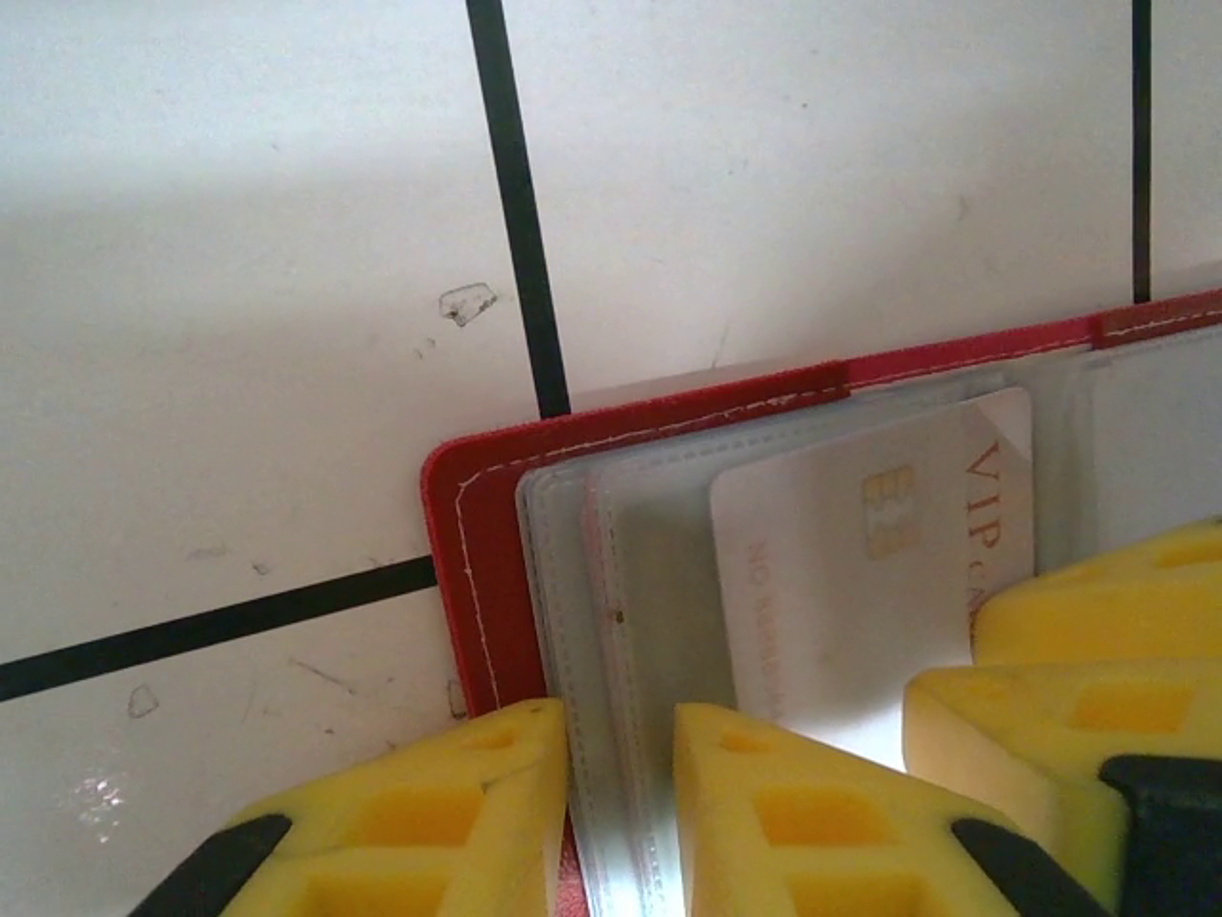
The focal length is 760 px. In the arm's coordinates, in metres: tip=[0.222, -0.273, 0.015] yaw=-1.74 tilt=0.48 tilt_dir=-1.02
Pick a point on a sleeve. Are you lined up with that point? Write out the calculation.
Sleeve: at (659, 574)
Going straight down, the gripper lands at: (618, 738)
Offset right in the image ≈ 0.005 m
Offset up in the image ≈ 0.021 m
Image right, in the arm's axes = (cos(yaw), sin(yaw)) = (cos(-1.74), sin(-1.74)) = (-0.168, -0.986)
Image up, in the arm's axes = (-sin(yaw), cos(yaw)) = (0.986, -0.168)
Move = offset right × image right + offset up × image up = 0.005 × (-0.168, -0.986) + 0.021 × (0.986, -0.168) = (0.020, -0.008) m
New position = tip + move = (0.222, -0.273) + (0.020, -0.008) = (0.242, -0.281) m
Length of the move = √(0.020² + (-0.008)²) = 0.022 m
Lined up (within 0.02 m)? 0.022 ≥ 0.02, so no
